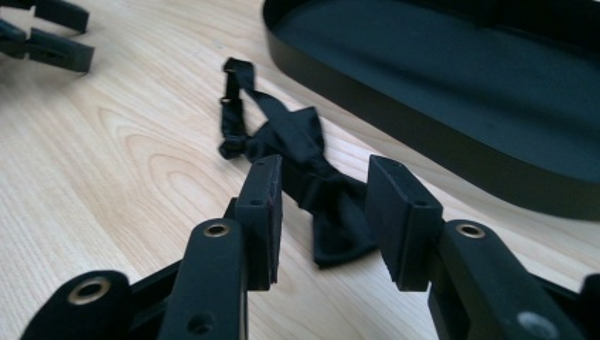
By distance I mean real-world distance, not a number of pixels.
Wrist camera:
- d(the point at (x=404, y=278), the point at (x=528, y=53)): 225 millimetres
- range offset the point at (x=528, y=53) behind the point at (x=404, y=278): 138 millimetres
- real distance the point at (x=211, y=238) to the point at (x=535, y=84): 230 millimetres
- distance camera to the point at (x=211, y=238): 67 millimetres
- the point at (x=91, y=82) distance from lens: 252 millimetres
